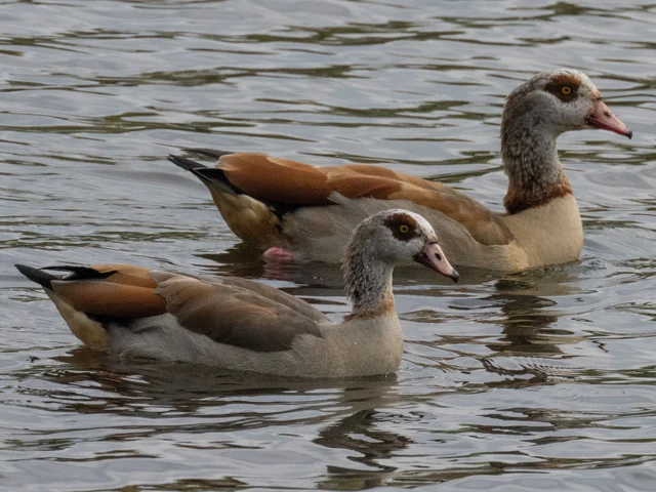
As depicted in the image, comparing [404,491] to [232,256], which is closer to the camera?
[404,491]

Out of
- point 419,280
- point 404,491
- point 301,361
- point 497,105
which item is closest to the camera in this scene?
point 404,491

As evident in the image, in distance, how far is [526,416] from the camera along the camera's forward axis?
32.7 ft

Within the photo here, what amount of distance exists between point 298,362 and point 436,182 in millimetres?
3809

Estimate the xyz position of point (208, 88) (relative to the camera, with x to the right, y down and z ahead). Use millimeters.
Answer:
(-1323, -1744, 18391)

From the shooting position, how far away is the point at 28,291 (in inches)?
480

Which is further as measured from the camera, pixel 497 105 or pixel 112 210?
pixel 497 105

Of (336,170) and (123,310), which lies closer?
(123,310)

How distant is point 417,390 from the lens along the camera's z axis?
34.4 ft

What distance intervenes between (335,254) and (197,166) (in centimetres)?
138

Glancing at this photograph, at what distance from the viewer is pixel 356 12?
21312 mm

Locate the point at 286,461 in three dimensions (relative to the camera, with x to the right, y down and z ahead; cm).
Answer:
(-22, 117, 898)

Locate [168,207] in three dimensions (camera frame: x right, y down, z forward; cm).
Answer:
(-145, -35, 1512)

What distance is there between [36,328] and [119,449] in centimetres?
266

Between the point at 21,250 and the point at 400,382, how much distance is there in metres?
3.90

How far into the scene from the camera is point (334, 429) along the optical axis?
31.4ft

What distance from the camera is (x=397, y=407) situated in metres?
10.1

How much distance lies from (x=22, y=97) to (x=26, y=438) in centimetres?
905

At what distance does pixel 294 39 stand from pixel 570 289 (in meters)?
7.78

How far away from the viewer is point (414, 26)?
20781 mm

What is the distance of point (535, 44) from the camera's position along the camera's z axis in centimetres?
2023

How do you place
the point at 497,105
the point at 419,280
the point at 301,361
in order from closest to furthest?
1. the point at 301,361
2. the point at 419,280
3. the point at 497,105

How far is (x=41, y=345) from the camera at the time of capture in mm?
11070
